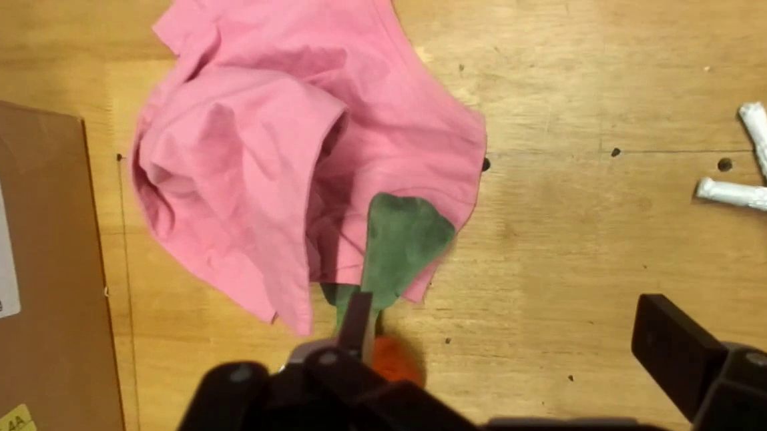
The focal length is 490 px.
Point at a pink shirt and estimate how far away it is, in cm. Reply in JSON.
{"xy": [300, 119], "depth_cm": 25.5}
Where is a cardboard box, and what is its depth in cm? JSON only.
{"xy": [53, 414], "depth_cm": 35.8}
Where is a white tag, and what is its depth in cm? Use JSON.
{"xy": [0, 271], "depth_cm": 32.6}
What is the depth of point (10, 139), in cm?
34.3
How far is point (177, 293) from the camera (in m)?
0.41
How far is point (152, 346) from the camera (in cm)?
41.7
